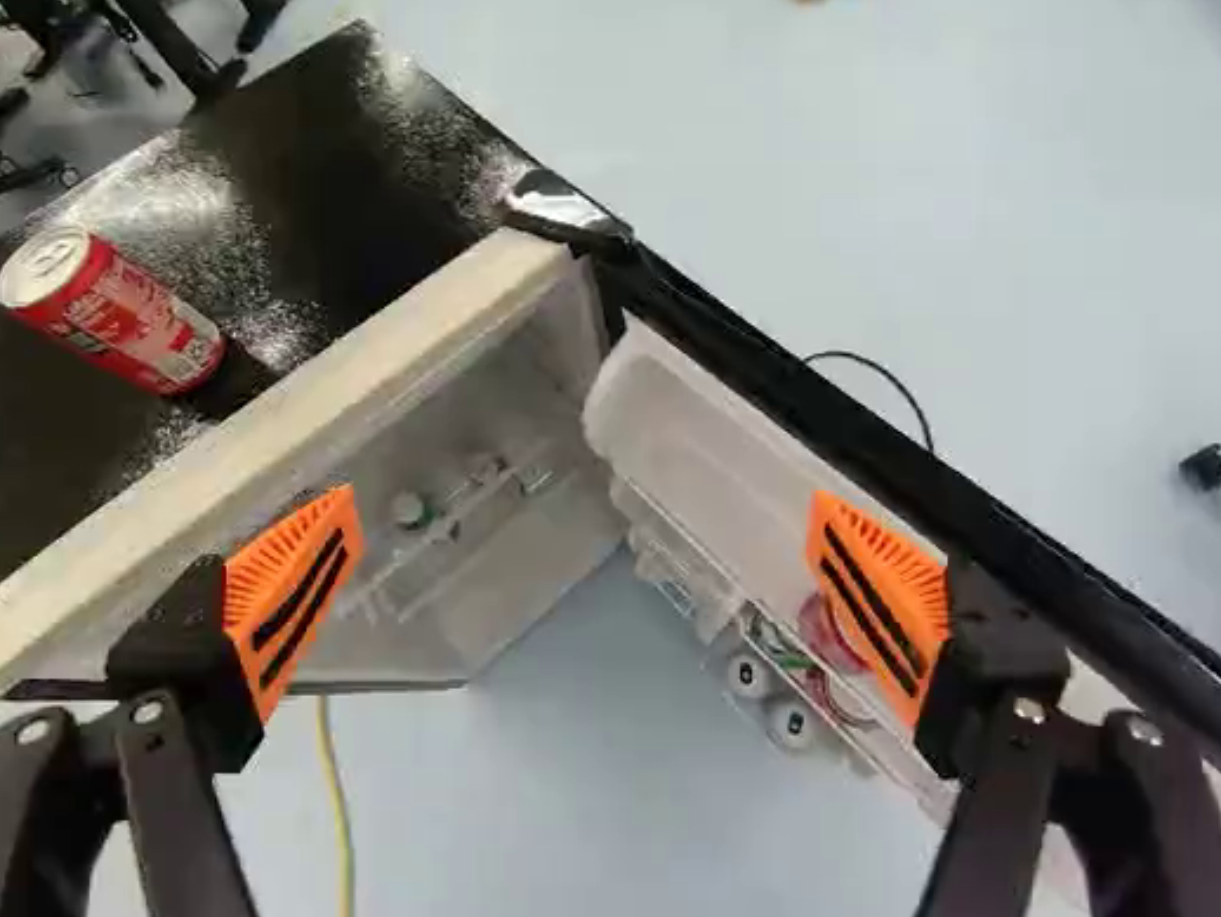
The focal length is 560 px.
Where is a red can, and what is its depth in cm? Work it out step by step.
Position in the image: (133, 314)
Opposite edges: (85, 359), (139, 268)
Size in pixels = √((139 − 85)² + (359 − 268)²) = 106 px
Actual size ≈ 6.0 cm
Distance = focal length × actual size / size in pixels = 560 × 6.0 / 106 = 31.7 cm
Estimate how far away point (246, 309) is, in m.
0.405
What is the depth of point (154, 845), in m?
0.083
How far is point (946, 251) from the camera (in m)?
1.265
